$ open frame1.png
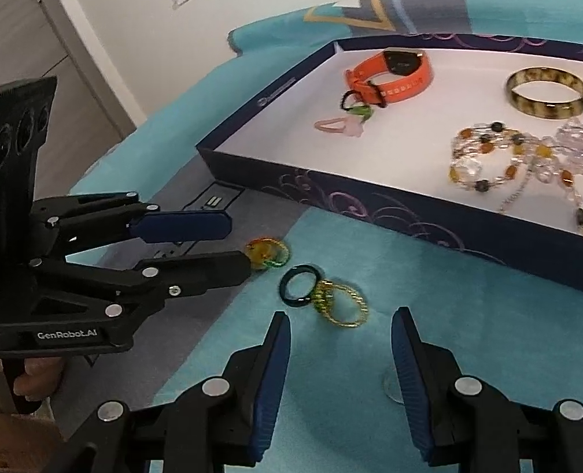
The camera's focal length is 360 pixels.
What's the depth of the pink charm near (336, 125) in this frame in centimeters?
25.3 centimetres
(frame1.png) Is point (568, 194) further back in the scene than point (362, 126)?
No
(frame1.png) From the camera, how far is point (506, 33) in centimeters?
26.8 centimetres
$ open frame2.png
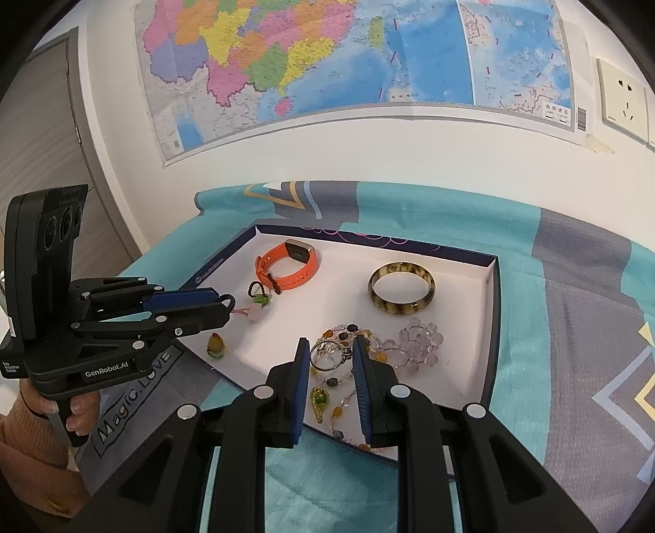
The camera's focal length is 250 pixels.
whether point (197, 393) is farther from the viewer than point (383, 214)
No
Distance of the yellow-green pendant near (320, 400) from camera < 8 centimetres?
No
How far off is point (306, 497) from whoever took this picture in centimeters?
11.1 centimetres
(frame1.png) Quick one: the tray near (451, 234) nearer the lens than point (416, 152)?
Yes
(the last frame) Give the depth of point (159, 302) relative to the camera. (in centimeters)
15.2 centimetres
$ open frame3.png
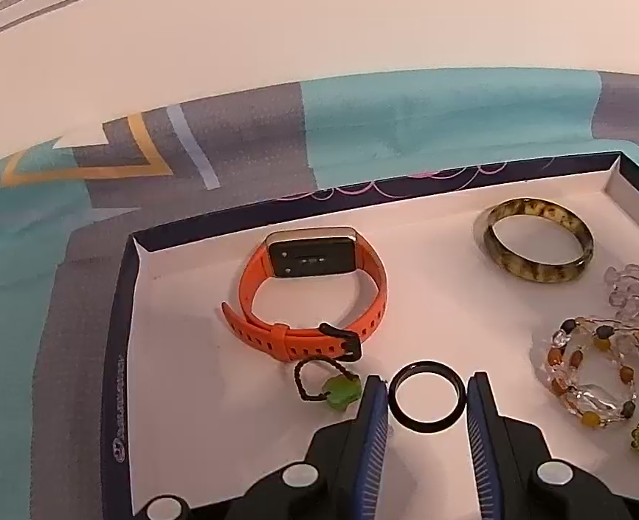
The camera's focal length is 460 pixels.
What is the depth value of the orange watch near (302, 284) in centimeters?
22.1 centimetres
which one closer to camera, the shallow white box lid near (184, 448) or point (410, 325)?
The shallow white box lid near (184, 448)
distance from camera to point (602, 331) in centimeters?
17.1 centimetres
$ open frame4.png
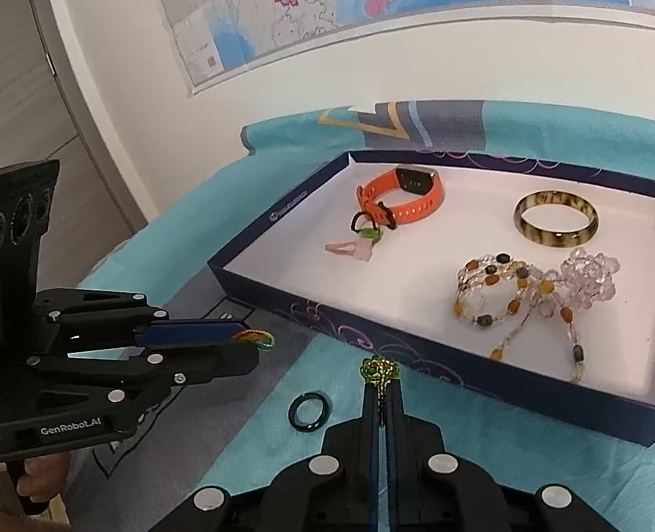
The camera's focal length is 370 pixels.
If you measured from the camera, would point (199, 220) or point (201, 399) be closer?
Point (201, 399)
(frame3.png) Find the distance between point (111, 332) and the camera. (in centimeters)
17.4 centimetres
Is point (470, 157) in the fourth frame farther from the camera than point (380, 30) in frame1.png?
No
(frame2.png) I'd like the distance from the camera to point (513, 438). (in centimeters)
4.9 centimetres
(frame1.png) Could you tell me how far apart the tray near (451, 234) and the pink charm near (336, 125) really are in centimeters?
14.6 centimetres
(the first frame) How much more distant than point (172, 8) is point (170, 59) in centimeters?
18.9 centimetres
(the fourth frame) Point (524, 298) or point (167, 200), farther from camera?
Point (167, 200)
